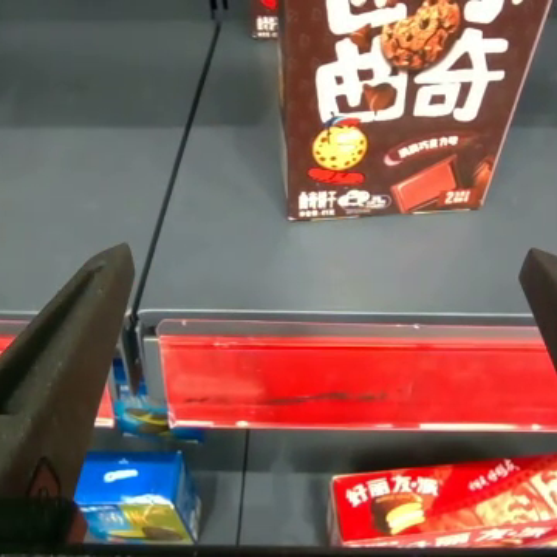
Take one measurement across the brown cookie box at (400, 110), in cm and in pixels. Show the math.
True span ≈ 9.2 cm
Opposite edges: (282, 110), (514, 110)
Apparent span = 514 − 282 = 232 px
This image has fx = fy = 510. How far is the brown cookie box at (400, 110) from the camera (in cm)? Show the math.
Depth = focal length × true span / apparent span = 510 × 9.2 / 232 = 20.2 cm
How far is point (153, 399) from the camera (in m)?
0.205
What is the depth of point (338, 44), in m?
0.179
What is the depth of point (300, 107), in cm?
19.5
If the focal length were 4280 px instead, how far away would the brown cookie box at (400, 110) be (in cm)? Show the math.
Depth = focal length × true span / apparent span = 4280 × 9.2 / 232 = 169.7 cm
